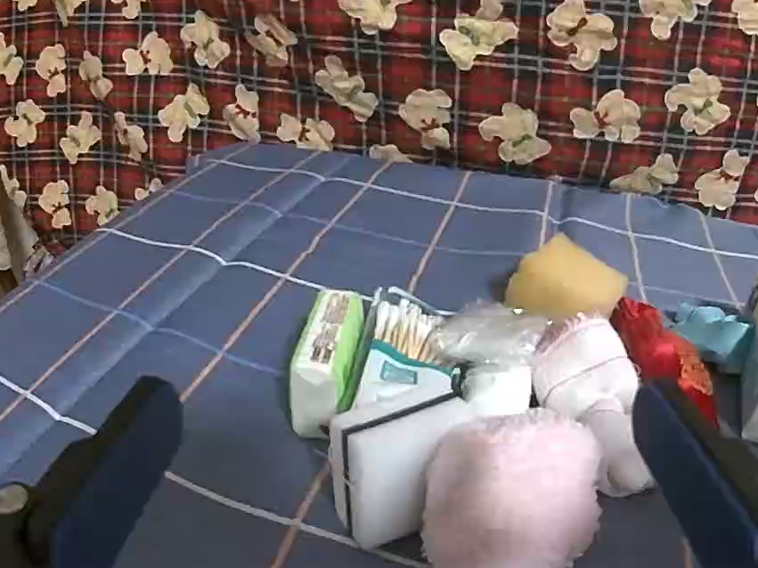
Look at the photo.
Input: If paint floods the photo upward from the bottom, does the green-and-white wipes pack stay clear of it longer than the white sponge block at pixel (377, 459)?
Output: yes
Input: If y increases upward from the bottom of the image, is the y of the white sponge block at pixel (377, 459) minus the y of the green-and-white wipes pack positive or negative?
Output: negative
